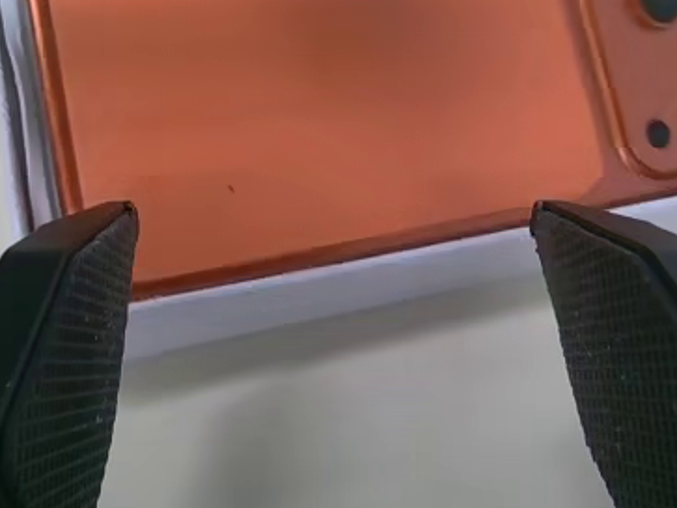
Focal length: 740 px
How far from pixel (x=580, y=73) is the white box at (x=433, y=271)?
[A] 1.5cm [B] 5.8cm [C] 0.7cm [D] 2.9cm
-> [B] 5.8cm
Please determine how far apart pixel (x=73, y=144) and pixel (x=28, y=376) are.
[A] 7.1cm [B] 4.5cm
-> [A] 7.1cm
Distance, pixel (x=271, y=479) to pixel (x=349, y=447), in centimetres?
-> 1.6cm
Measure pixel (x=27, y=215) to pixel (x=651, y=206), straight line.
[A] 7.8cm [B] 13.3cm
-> [B] 13.3cm
